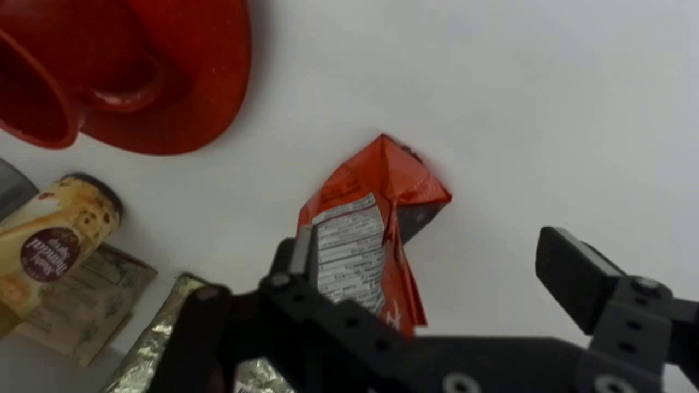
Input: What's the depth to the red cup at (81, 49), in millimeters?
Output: Approximately 237mm.
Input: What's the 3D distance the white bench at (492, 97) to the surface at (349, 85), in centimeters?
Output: Approximately 8.5cm.
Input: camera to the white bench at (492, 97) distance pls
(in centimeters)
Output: Approximately 22.4cm.
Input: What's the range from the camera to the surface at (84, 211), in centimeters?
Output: Approximately 40.3cm.
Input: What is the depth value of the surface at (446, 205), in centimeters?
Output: Approximately 28.5cm.
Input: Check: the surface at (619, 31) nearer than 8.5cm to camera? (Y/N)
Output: N.
